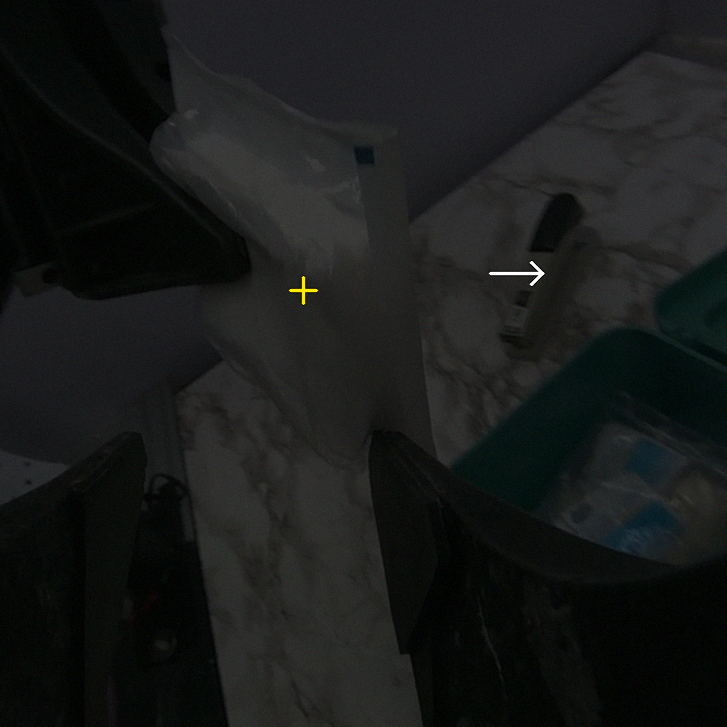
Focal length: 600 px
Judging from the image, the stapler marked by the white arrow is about 14 centimeters long.
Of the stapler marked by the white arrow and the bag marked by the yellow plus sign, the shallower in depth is the bag.
